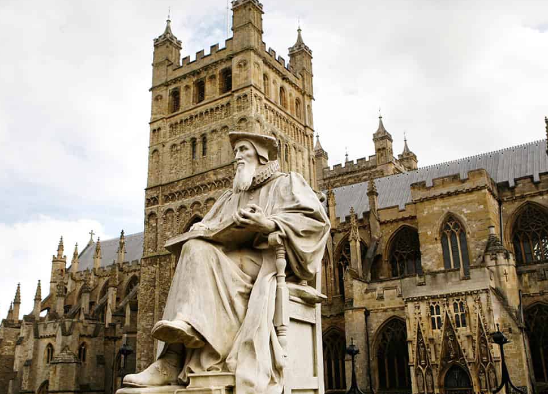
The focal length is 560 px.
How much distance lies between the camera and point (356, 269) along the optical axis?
76.9 feet

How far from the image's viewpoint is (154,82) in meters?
34.9

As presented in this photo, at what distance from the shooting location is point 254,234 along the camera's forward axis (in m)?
4.28

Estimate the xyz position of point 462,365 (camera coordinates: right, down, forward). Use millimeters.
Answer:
(5799, 5189, 17347)

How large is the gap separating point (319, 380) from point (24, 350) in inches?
1485

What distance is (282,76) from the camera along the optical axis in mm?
33591

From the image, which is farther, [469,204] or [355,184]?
[355,184]

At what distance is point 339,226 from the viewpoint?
94.5ft

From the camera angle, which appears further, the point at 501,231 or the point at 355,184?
the point at 355,184

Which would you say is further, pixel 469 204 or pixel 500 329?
pixel 469 204

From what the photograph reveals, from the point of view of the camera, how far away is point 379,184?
110ft

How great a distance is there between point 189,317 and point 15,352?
132ft

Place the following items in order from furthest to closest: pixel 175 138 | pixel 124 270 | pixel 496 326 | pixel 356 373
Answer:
pixel 124 270, pixel 175 138, pixel 356 373, pixel 496 326

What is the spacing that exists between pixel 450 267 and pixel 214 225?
1942 centimetres

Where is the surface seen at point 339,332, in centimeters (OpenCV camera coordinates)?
(282, 578, 2408)

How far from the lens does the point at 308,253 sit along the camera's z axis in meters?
4.32

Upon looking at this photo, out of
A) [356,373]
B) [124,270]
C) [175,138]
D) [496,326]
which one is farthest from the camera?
[124,270]

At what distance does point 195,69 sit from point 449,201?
17.4 m

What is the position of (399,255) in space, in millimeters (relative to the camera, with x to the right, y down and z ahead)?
(5917, 2764, 26549)

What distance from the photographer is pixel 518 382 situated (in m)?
16.5

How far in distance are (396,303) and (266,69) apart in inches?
657

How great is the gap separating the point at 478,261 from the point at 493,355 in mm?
4975

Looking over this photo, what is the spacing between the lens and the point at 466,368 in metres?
17.2
